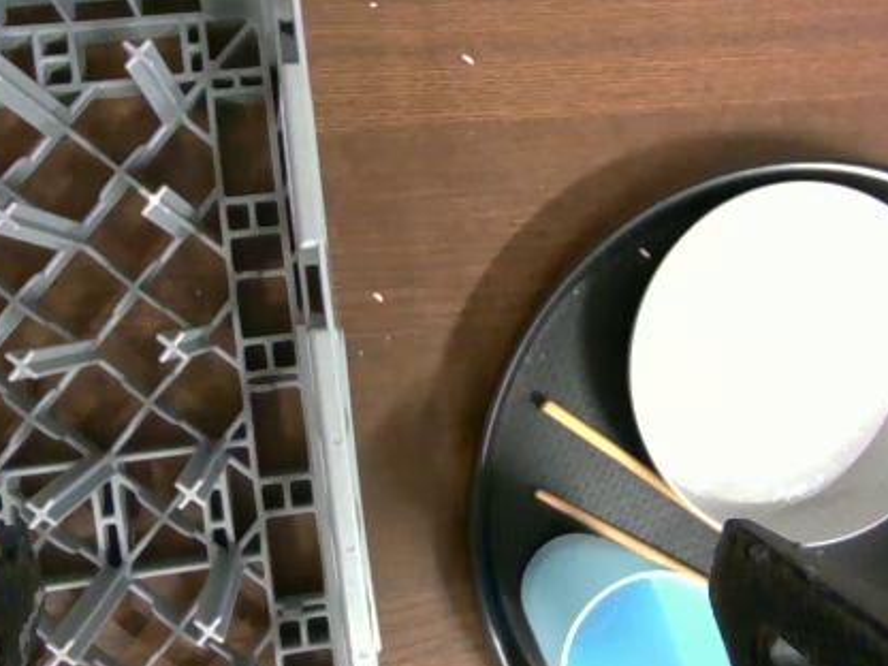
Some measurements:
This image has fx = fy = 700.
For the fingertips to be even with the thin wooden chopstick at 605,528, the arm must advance 20 centimeters.
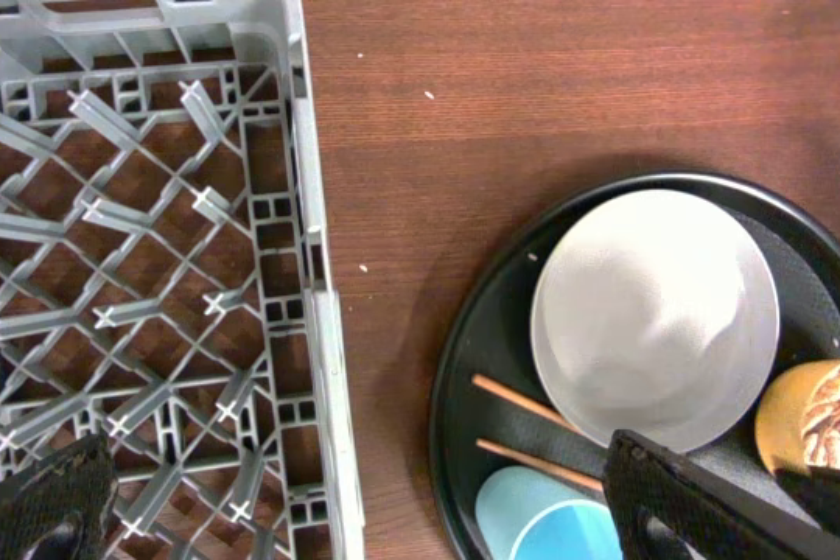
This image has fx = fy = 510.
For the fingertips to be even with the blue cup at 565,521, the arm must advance 14 centimeters.
